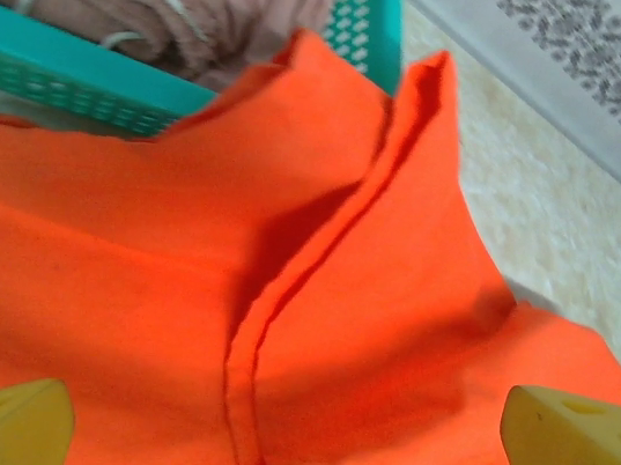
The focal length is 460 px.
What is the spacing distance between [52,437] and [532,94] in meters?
0.628

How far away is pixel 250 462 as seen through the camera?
0.755 feet

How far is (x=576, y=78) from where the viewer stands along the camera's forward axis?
1.805 ft

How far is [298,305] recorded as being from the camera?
0.266 metres

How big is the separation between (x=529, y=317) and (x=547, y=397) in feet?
1.005

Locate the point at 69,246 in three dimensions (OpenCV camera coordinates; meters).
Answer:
(-0.120, 0.007, 0.219)

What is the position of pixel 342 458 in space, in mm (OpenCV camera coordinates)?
(16, 111, 222)

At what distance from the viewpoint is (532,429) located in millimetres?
86

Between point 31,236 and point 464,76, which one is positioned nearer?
point 31,236

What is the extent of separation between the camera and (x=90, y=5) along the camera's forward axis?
0.235 metres

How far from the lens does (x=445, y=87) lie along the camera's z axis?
0.219 m

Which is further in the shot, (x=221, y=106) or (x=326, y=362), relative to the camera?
(x=326, y=362)

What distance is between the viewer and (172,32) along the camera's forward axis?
0.821 feet

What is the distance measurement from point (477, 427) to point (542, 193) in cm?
33.6

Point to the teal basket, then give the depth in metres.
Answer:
(38, 63), 0.148 metres

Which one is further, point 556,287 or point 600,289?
point 600,289

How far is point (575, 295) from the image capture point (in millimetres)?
500
